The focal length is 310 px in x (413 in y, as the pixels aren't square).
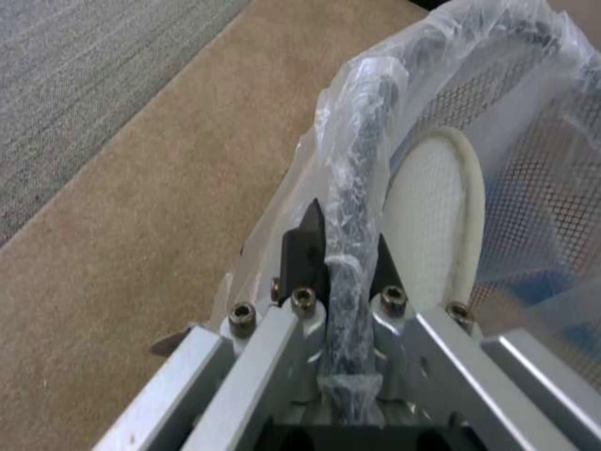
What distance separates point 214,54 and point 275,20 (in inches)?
8.37

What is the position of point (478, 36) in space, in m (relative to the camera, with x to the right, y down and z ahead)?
(0.079, -0.063, 0.132)

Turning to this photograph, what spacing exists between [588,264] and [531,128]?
69 mm

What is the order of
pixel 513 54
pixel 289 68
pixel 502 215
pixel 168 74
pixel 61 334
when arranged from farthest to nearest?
pixel 289 68 → pixel 168 74 → pixel 61 334 → pixel 502 215 → pixel 513 54

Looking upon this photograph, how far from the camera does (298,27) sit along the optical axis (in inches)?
31.56

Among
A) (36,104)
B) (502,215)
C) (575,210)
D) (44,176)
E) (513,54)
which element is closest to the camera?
(513,54)

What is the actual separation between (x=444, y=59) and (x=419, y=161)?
41mm

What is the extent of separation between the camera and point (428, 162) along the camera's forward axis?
159 millimetres

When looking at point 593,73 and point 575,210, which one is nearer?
point 593,73

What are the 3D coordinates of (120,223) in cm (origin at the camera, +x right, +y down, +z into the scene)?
(-25.9, -0.4, 44.0)

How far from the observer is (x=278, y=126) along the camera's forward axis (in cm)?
60.1

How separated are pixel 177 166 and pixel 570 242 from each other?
19.62 inches

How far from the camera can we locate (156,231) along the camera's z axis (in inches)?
17.55

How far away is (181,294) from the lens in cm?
41.0

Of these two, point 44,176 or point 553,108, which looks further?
point 44,176

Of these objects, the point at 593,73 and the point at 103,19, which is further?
the point at 103,19

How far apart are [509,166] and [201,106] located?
536 millimetres

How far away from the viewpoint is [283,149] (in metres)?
0.574

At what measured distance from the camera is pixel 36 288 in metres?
0.378

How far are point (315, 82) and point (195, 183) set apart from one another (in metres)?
0.344

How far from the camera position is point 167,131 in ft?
1.768

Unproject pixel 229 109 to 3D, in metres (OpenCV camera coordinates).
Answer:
(-0.136, -0.174, 0.597)

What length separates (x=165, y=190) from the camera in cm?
48.1
